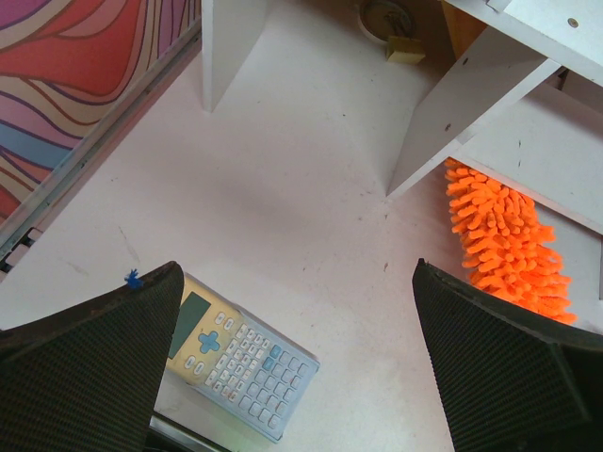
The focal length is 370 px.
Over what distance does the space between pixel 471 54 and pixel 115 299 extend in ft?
1.36

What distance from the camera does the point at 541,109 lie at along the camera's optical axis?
394 millimetres

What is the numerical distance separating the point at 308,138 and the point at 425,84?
21.3 cm

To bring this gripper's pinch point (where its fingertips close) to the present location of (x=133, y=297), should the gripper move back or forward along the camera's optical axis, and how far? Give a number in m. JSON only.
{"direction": "back", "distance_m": 0.043}

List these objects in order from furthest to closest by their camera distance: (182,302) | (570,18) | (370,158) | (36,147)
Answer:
(370,158) > (36,147) > (182,302) > (570,18)

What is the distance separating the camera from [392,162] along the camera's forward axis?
0.48 m

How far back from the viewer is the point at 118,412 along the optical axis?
0.321 feet

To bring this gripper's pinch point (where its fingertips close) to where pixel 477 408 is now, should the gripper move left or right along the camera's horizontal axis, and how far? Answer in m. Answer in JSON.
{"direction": "right", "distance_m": 0.047}

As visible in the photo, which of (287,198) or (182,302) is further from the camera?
(287,198)

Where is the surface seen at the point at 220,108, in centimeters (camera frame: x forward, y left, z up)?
(44.3, 9.7, 14.0)

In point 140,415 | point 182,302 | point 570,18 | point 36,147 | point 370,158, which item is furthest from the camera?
point 370,158

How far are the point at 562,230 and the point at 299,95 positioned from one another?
0.41m

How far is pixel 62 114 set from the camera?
1.273ft

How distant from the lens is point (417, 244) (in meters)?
0.45

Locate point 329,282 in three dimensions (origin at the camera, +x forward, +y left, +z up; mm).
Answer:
(407, -30, -62)

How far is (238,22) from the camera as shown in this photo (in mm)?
379

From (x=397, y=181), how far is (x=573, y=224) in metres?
0.28

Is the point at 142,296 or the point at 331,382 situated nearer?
the point at 142,296

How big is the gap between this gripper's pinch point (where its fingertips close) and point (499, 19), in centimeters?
21.2

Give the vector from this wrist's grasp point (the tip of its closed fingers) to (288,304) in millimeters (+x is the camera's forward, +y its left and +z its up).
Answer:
(239, 12, -65)

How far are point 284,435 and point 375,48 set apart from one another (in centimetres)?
50.9

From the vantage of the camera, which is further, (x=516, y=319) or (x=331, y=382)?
(x=331, y=382)

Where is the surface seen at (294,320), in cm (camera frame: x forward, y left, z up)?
(38.4, 0.7, -9.9)

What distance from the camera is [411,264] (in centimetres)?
43.8

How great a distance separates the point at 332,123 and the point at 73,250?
0.33 metres

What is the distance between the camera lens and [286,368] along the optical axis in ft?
1.16

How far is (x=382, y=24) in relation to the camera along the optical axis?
54.8cm
